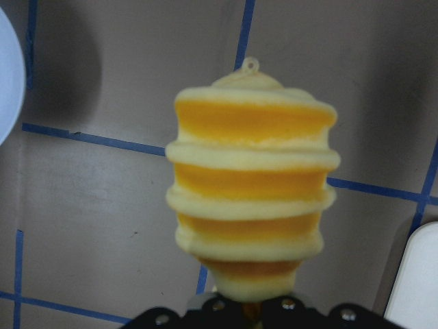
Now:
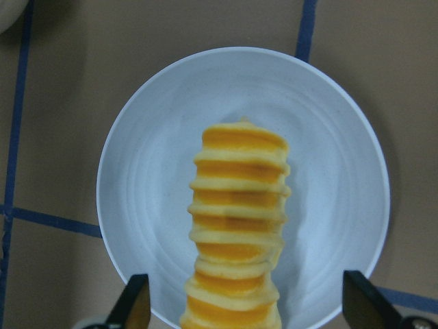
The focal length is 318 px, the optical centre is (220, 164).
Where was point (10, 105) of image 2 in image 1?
out of view
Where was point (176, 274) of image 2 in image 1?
out of view
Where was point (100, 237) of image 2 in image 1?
out of view
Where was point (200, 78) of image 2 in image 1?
out of view
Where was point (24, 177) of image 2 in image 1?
out of view
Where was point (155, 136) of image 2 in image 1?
out of view
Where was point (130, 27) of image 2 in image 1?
out of view
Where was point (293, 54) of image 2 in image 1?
out of view
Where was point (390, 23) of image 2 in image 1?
out of view
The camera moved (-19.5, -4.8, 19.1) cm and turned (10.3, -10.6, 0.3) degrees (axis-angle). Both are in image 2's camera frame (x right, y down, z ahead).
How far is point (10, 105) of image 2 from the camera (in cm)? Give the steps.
Same point in image 1: out of view, so can't triangulate
Estimated depth: about 29.1 cm
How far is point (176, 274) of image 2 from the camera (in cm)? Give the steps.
Same point in image 1: out of view, so can't triangulate
Estimated depth: about 24.6 cm
